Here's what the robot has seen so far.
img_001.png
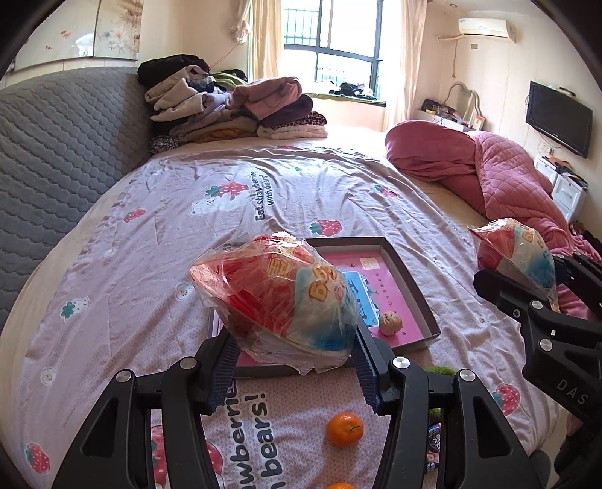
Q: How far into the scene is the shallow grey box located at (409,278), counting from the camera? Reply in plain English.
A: It's about 13.7 inches away.
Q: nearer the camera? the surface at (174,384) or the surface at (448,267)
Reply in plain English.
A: The nearer one is the surface at (174,384).
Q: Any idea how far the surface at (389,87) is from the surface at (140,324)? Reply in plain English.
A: Looks like 131.5 inches.
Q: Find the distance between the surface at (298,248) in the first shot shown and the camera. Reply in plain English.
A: It's roughly 3.5 inches from the lens.
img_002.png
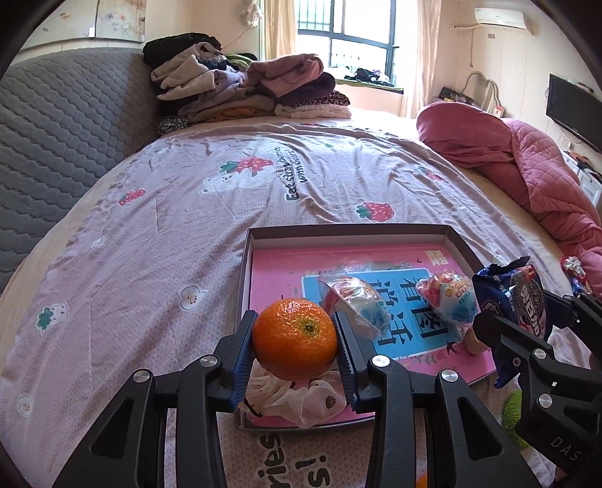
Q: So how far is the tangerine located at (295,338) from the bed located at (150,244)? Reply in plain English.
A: 11.7 inches
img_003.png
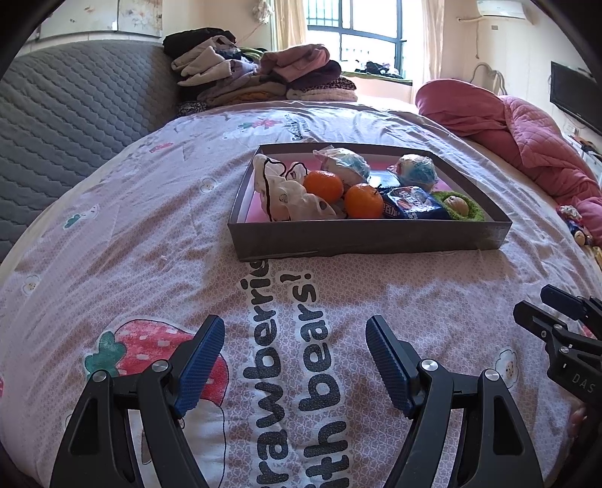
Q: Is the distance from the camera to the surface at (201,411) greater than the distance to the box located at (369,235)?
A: nope
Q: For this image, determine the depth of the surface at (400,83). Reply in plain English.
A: It's about 81.1 inches away.
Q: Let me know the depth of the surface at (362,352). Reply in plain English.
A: Approximately 5.0 inches.
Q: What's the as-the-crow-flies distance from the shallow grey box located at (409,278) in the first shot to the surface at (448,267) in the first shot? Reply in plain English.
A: approx 5.8 inches
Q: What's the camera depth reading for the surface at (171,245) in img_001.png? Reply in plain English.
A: I'd estimate 16.3 inches.
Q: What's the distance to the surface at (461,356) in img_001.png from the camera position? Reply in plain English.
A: Depth: 10.2 inches.
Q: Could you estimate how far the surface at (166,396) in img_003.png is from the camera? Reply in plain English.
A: Depth: 2.3 inches.
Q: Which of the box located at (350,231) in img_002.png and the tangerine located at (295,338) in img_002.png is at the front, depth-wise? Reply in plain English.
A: Going with the tangerine.
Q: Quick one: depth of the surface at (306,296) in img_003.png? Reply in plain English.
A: Around 6.4 inches.
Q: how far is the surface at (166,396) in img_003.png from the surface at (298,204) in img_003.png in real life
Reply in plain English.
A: Close to 6.2 inches.
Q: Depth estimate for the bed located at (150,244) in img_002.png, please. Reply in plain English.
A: 11.5 inches or so.
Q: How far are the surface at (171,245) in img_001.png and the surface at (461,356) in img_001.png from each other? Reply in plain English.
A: roughly 21.5 inches
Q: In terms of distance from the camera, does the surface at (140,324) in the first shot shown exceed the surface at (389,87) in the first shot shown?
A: nope
